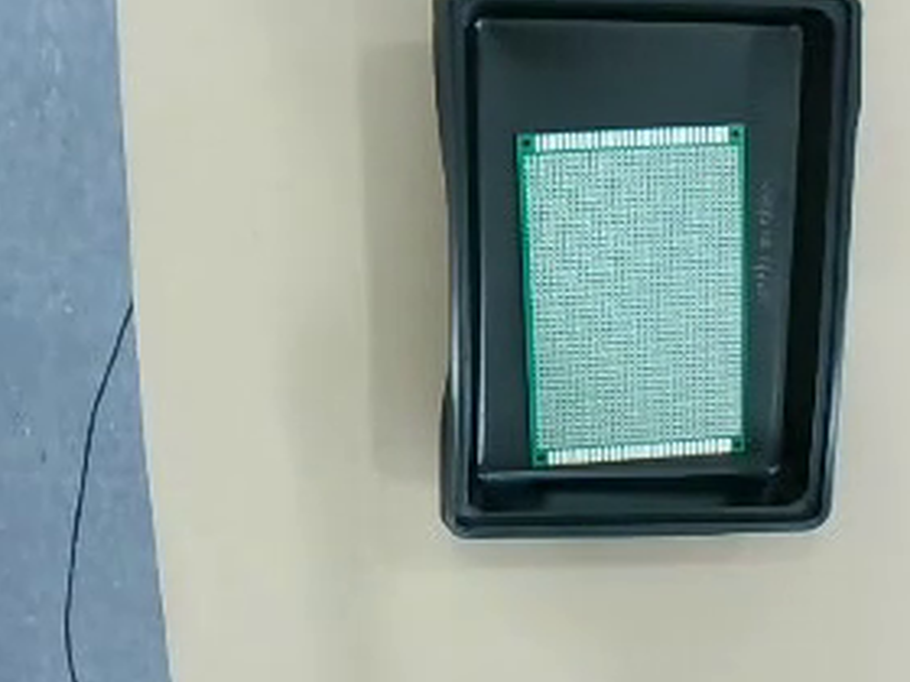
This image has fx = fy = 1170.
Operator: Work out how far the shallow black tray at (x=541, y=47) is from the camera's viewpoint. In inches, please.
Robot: roughly 15.0in
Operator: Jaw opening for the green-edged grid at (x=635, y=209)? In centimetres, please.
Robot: roughly 8.0cm
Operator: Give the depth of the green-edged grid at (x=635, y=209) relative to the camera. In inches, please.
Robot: roughly 15.6in
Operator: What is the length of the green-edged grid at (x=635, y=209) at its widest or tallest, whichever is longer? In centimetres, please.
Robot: roughly 11.9cm
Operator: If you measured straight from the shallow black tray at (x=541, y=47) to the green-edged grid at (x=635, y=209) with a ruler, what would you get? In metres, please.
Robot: roughly 0.065m
